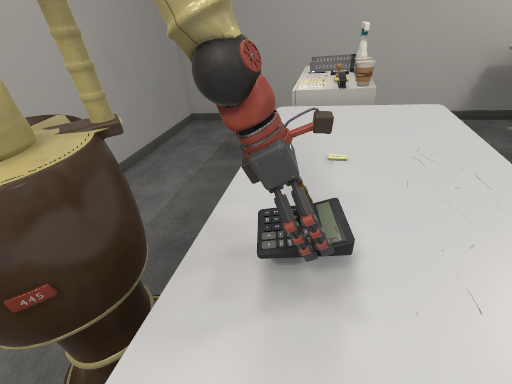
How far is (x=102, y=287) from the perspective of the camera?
48.4cm

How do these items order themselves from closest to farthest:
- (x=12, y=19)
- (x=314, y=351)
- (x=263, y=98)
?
(x=263, y=98), (x=314, y=351), (x=12, y=19)

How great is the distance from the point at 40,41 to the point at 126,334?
2.088 m

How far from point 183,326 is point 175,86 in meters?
3.387

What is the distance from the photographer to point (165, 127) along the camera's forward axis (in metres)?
3.107

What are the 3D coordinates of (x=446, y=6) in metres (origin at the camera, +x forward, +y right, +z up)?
(2.387, 1.804, 1.757)

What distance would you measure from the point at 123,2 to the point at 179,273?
2914 mm

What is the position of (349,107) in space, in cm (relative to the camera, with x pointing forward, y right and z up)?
(121.5, 45.1, 40.7)

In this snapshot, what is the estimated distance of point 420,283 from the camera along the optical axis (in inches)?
16.34

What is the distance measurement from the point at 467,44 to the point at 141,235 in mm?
3420

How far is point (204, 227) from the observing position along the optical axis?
0.579 metres

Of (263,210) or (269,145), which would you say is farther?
(263,210)

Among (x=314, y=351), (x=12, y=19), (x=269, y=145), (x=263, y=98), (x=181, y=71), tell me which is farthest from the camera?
(x=181, y=71)

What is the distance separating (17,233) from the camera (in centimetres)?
36.1

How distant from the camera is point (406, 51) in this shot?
2.653m

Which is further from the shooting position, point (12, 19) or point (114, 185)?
point (12, 19)

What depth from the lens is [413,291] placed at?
1.327ft

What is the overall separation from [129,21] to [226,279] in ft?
9.645

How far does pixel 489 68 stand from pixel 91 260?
366.8cm

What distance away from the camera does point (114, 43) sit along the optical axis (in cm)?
229.9

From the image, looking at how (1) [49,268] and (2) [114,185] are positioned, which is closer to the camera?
(1) [49,268]

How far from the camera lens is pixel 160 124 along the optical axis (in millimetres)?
3011

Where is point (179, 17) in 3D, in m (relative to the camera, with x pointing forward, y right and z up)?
(0.247, -0.075, 0.171)
